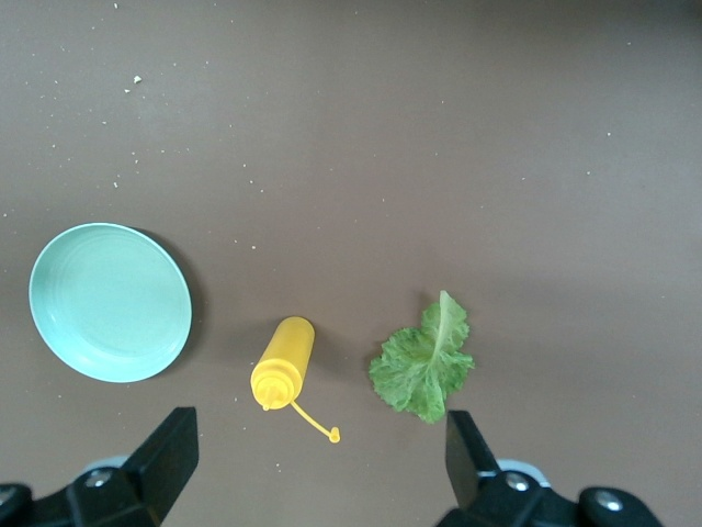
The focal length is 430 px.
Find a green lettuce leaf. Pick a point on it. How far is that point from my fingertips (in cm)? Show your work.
Where the fingertips would meet: at (325, 420), depth ≈ 16.4 cm
Green lettuce leaf: at (422, 367), depth ≈ 50.5 cm
Ahead = object depth - fingertip depth = 50.5 - 16.4 = 34.1 cm
Right of the fingertips ≈ 9.3 cm
Down from the fingertips ≈ 6.1 cm
Total distance = √(ahead² + right² + down²) = √(34.1² + 9.3² + 6.1²) = 35.9 cm
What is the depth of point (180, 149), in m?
0.485
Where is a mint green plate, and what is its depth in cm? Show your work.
Pixel: (111, 306)
Opposite edges: (50, 242), (170, 363)
Size in the image = √((170 - 50)² + (363 - 242)²) = 170 px
Real size ≈ 19.7 cm
Depth = focal length · real size / size in the image = 430 · 19.7 / 170 = 49.8 cm
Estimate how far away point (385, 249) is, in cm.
49.7
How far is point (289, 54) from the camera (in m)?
0.460
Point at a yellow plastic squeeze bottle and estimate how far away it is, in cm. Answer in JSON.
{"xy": [281, 368], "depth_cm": 38.4}
